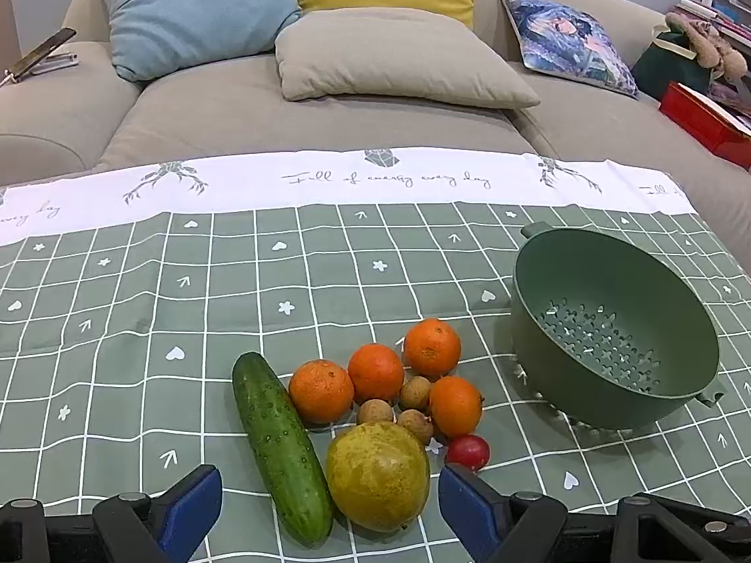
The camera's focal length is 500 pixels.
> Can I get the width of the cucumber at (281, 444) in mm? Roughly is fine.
I'd say 38 mm.
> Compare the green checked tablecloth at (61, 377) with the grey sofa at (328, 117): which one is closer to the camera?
Looks like the green checked tablecloth.
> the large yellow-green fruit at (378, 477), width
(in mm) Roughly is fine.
61 mm wide.
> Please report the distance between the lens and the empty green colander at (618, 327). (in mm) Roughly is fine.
It's about 431 mm away.
